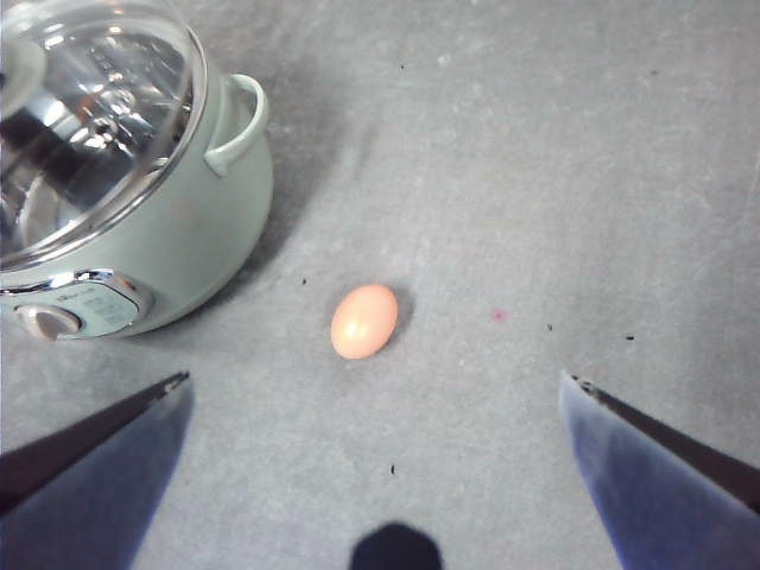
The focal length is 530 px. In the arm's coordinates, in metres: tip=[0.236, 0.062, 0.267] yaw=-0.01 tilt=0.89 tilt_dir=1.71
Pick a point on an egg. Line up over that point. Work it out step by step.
Egg: at (365, 317)
Spot straight below the gripper: (457, 519)
Error right in the picture ~ -0.055 m
Error up in the picture ~ 0.126 m
Picture right, in the arm's axes = (cos(yaw), sin(yaw)) = (cos(-0.01), sin(-0.01)) = (1.000, -0.010)
Picture up, in the arm's axes = (-sin(yaw), cos(yaw)) = (0.010, 1.000)
Move = error right * picture right + error up * picture up = -0.055 * (1.000, -0.010) + 0.126 * (0.010, 1.000) = (-0.054, 0.127) m
New position = tip + move = (0.236, 0.062) + (-0.054, 0.127) = (0.182, 0.189) m
Length of the move = sqrt((-0.054)**2 + 0.127**2) = 0.138 m
Lined up before the move (within 0.02 m)? 0.138 >= 0.02, so no
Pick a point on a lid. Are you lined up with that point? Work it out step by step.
Lid: at (96, 83)
Spot straight below the gripper: (457, 519)
Error right in the picture ~ -0.262 m
Error up in the picture ~ 0.308 m
Picture right, in the arm's axes = (cos(yaw), sin(yaw)) = (cos(-0.01), sin(-0.01)) = (1.000, -0.010)
Picture up, in the arm's axes = (-sin(yaw), cos(yaw)) = (0.010, 1.000)
Move = error right * picture right + error up * picture up = -0.262 * (1.000, -0.010) + 0.308 * (0.010, 1.000) = (-0.259, 0.311) m
New position = tip + move = (0.236, 0.062) + (-0.259, 0.311) = (-0.023, 0.373) m
Length of the move = sqrt((-0.259)**2 + 0.311**2) = 0.405 m
Lined up (within 0.02 m)? 0.405 >= 0.02, so no
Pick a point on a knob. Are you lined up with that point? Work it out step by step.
Knob: at (45, 321)
Spot straight below the gripper: (457, 519)
Error right in the picture ~ -0.260 m
Error up in the picture ~ 0.113 m
Picture right, in the arm's axes = (cos(yaw), sin(yaw)) = (cos(-0.01), sin(-0.01)) = (1.000, -0.010)
Picture up, in the arm's axes = (-sin(yaw), cos(yaw)) = (0.010, 1.000)
Move = error right * picture right + error up * picture up = -0.260 * (1.000, -0.010) + 0.113 * (0.010, 1.000) = (-0.259, 0.116) m
New position = tip + move = (0.236, 0.062) + (-0.259, 0.116) = (-0.023, 0.178) m
Length of the move = sqrt((-0.259)**2 + 0.116**2) = 0.284 m
Lined up (within 0.02 m)? 0.284 >= 0.02, so no
